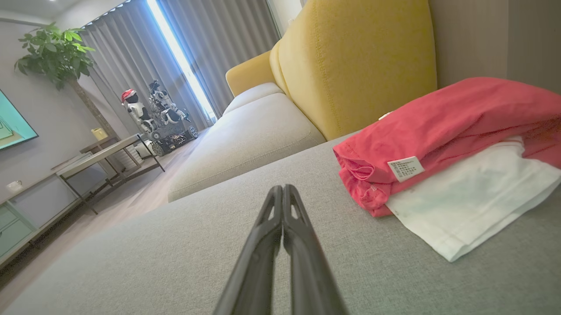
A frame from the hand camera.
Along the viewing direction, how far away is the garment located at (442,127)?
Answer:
approximately 20.7 cm
